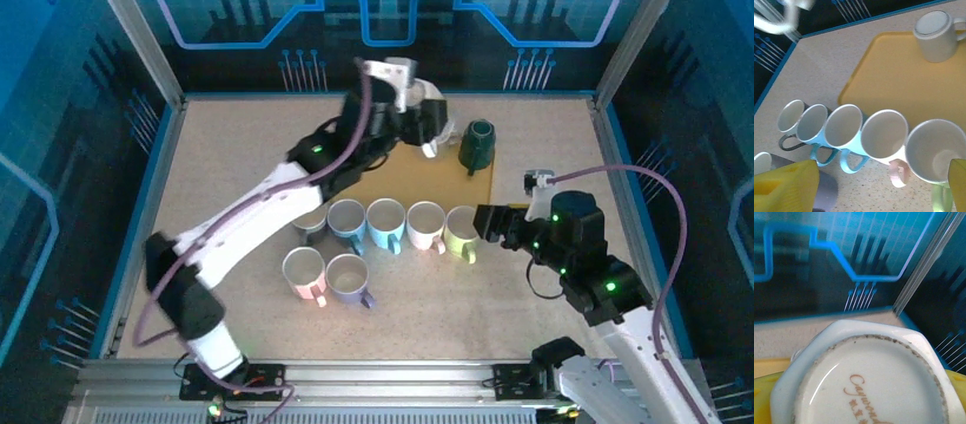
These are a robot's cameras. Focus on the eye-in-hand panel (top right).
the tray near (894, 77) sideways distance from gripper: right: 3.2 cm
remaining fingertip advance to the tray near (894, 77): 37.7 cm
